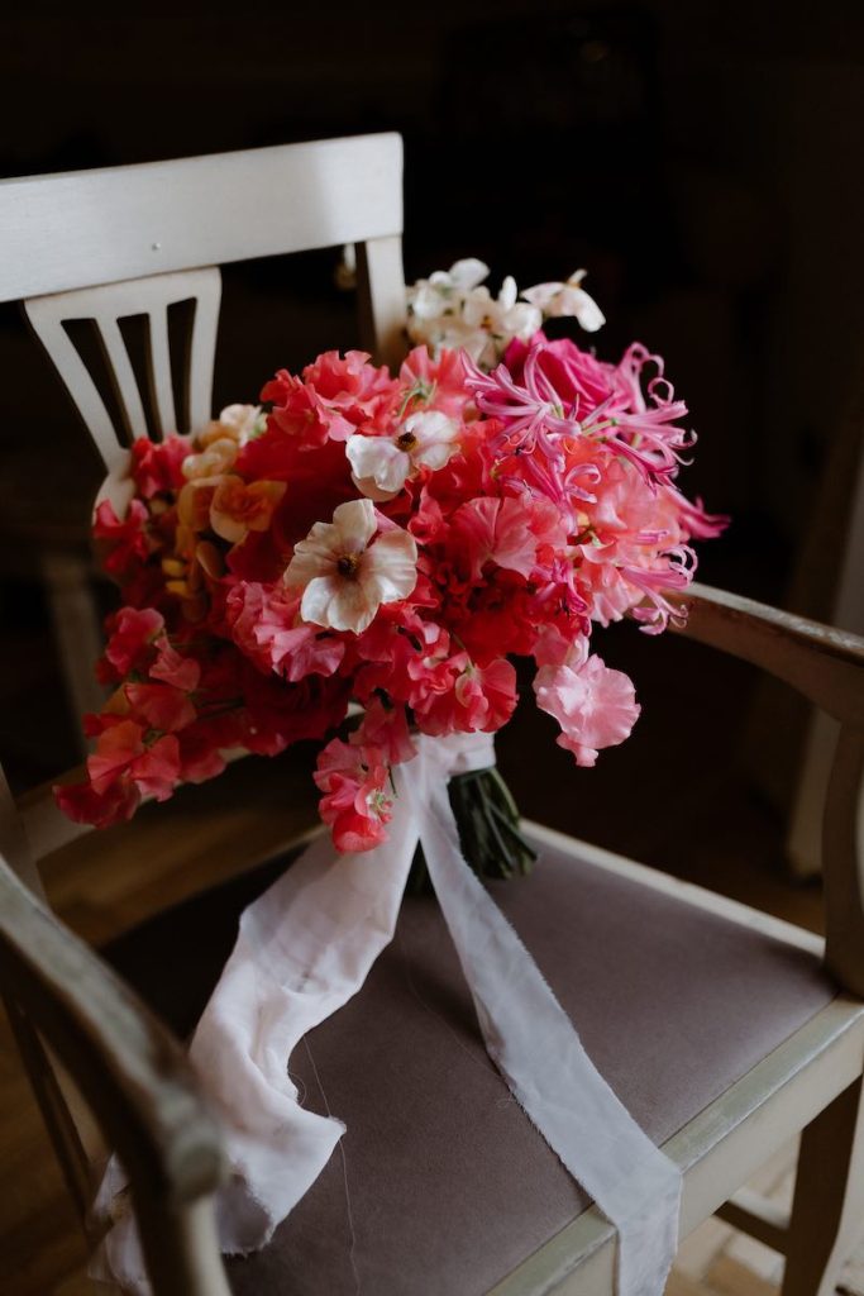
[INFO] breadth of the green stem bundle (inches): 2.0
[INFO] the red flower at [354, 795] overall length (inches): 2.1
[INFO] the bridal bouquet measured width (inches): 13.9
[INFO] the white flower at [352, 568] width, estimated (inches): 2.3
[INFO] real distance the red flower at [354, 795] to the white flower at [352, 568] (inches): 4.2
